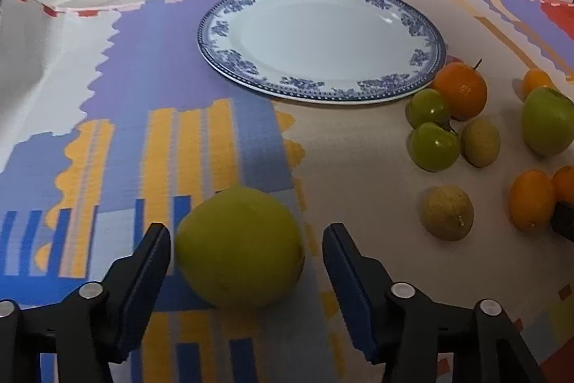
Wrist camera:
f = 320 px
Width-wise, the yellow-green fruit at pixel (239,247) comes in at 47 mm.
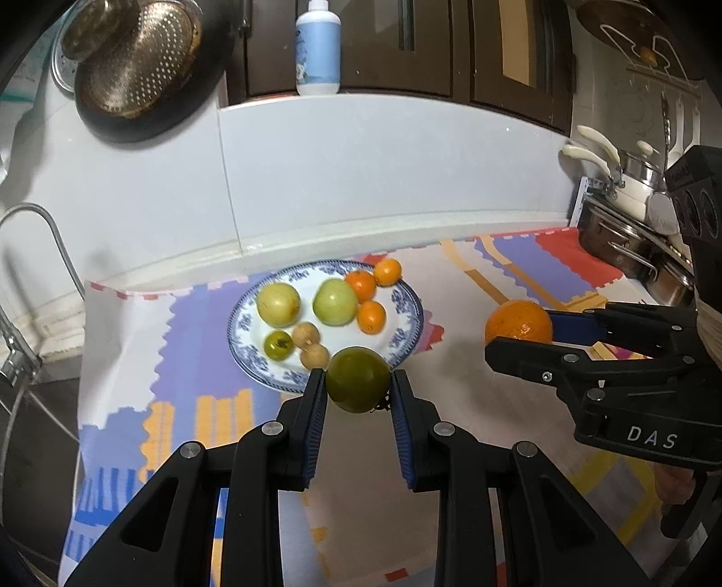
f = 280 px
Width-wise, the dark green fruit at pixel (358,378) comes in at 26 mm.
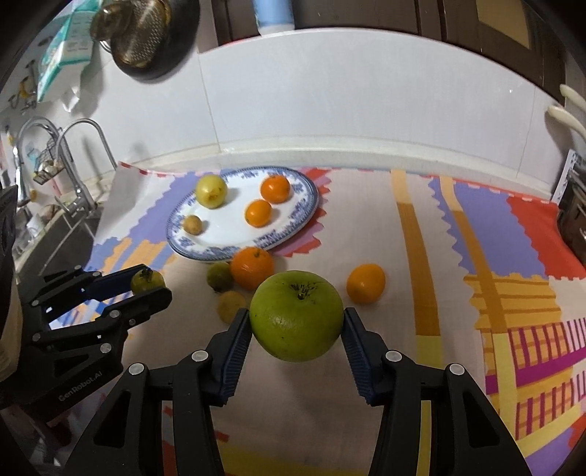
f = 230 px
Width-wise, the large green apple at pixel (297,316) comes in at 45 mm.
